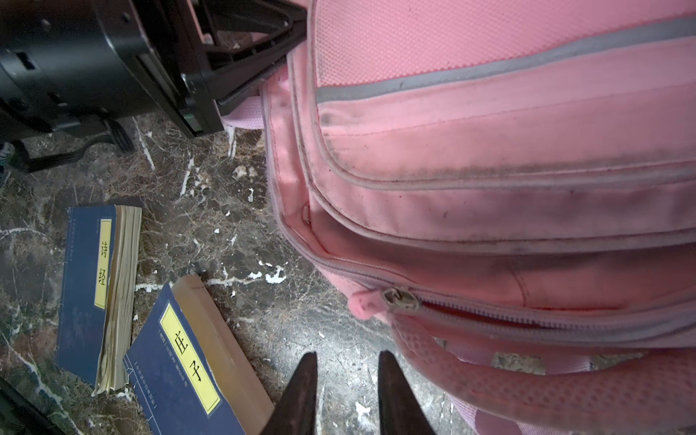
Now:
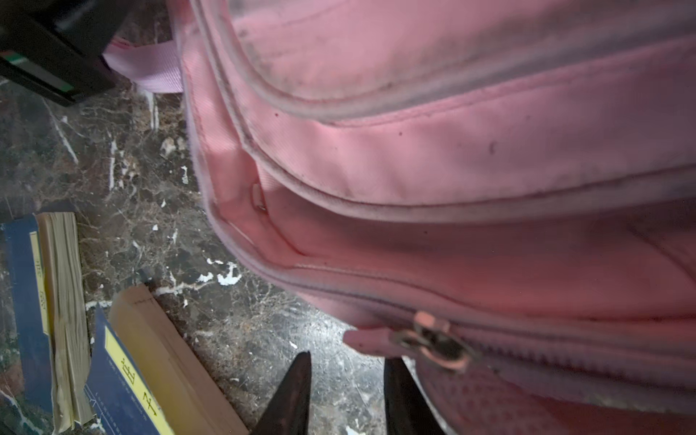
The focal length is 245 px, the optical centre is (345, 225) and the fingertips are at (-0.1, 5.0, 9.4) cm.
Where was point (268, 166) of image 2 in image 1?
[320, 200]
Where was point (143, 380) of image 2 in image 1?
[197, 349]
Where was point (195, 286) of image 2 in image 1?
[244, 281]
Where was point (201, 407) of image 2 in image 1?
[239, 377]
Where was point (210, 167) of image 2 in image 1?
[281, 191]
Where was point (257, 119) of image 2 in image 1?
[318, 171]
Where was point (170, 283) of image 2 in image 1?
[222, 276]
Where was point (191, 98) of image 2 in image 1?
[273, 145]
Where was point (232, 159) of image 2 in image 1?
[294, 189]
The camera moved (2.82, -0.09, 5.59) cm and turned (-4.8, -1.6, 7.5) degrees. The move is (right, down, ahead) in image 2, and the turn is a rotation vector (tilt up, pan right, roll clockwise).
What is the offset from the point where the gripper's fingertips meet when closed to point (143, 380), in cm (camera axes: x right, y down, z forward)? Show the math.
In image 1: (197, 349)
Lens distortion: small
Corrected for the turn = (197, 349) rotated by (4.8, 1.6, -7.5) degrees = (227, 339)
Parallax in x = 227 - 143 = 84 px
Pixels from centre = 227 - 345 = -118 px
Depth = (focal length * move right - pixels from centre * move ahead) / parallax = (245 * 2.82 - (-118) * 5.59) / 84 = (690.9 - (-659.62)) / 84 = 1350.52 / 84 = 16.1 cm
Right of the camera ~ -13.4 cm
Down from the camera ~ 9.6 cm
From the fingertips = (right, down, depth) - fingertips = (-13.4, 9.6, 16.1) - (-0.1, 5.0, 9.4) = (-13.3, 4.6, 6.7) cm
Would the fingertips close on that exact spot? no
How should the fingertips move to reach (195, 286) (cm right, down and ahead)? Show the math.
In image 1: (244, 281)
Lens distortion: small
Corrected for the turn = (244, 281) rotated by (4.8, 1.6, -7.5) degrees = (260, 271)
Parallax in x = 260 - 195 = 65 px
Pixels from centre = 260 - 345 = -85 px
Depth = (focal length * move right - pixels from centre * move ahead) / parallax = (245 * 2.82 - (-85) * 5.59) / 65 = (690.9 - (-475.15)) / 65 = 1166.05 / 65 = 17.9 cm
Right of the camera ~ -11.0 cm
Down from the camera ~ 4.2 cm
From the fingertips = (right, down, depth) - fingertips = (-11.0, 4.2, 17.9) - (-0.1, 5.0, 9.4) = (-10.9, -0.8, 8.5) cm
Would the fingertips close on that exact spot? no
